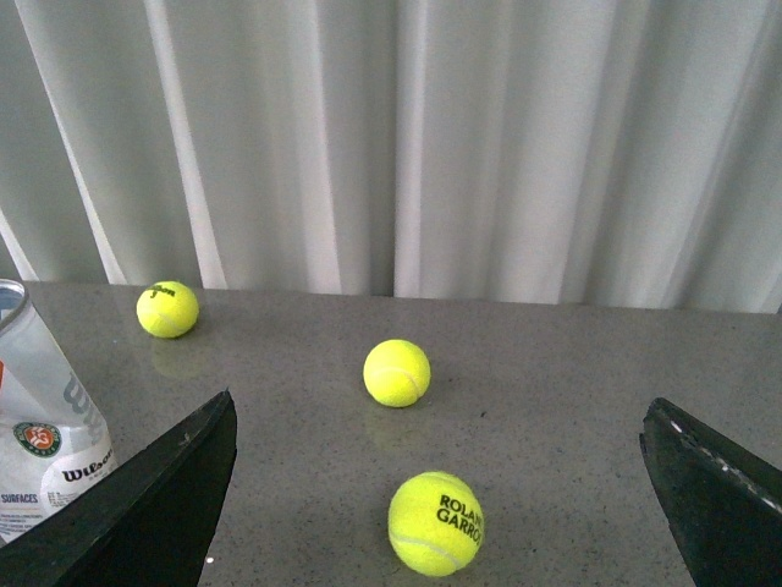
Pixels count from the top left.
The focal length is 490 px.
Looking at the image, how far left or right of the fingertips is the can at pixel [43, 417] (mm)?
Left by 203 mm.
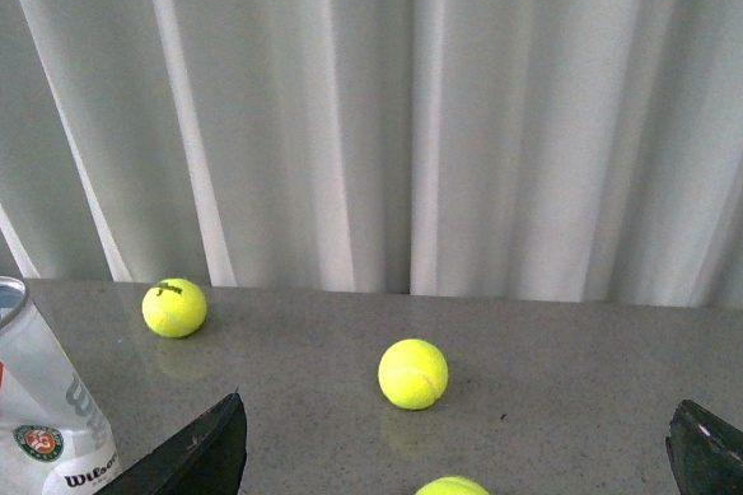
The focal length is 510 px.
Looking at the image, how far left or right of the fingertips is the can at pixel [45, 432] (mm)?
Left by 208 mm.
